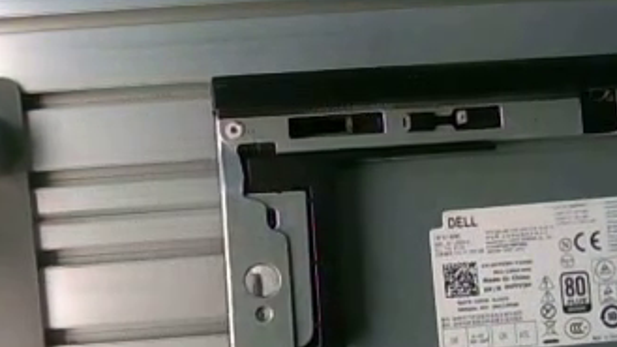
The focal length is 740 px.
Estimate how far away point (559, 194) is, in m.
0.219
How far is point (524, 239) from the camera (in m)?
0.218
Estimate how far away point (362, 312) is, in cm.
21.6
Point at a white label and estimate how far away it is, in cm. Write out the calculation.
Pixel: (535, 276)
Endpoints: (555, 203), (568, 343)
Apparent span = sqrt((568 - 555)^2 + (343 - 203)^2) = 141 px
Physical span ≈ 4.1 cm
Distance = focal length * physical span / apparent span = 740 * 4.1 / 141 = 21.5 cm
